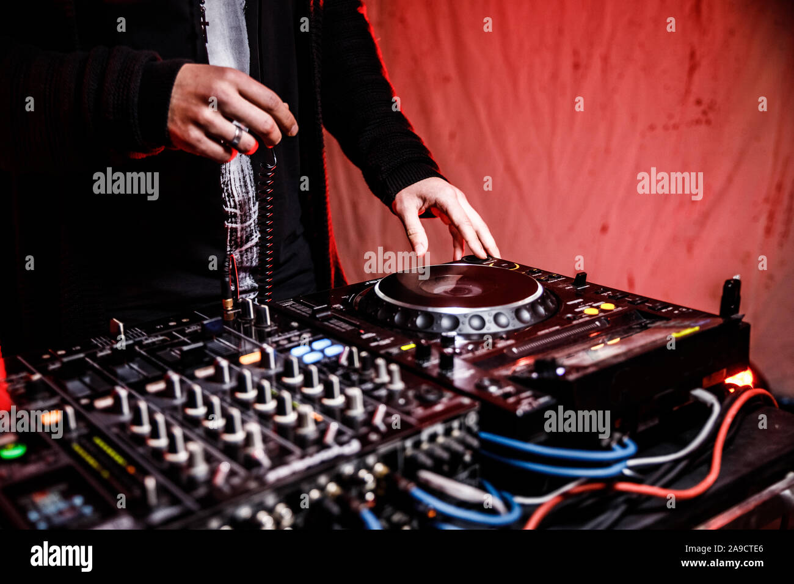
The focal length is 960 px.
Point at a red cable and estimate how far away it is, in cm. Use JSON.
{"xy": [659, 489], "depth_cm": 87.3}
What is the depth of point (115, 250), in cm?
125.5
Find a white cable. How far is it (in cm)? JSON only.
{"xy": [694, 443], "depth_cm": 93.5}
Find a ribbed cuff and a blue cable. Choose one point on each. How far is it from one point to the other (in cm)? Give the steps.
Ribbed cuff: pixel (156, 100), depth ≈ 98.3 cm
Blue cable: pixel (564, 451), depth ≈ 86.6 cm
Difference in the image plane ≈ 52.1 cm
Depth difference = 98.3 − 86.6 = 11.7 cm
Distance = √(difference in the image plane² + depth difference²) = √(52.1² + 11.7²) = 53.4 cm
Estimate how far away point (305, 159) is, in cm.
144.6
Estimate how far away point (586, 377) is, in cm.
88.6
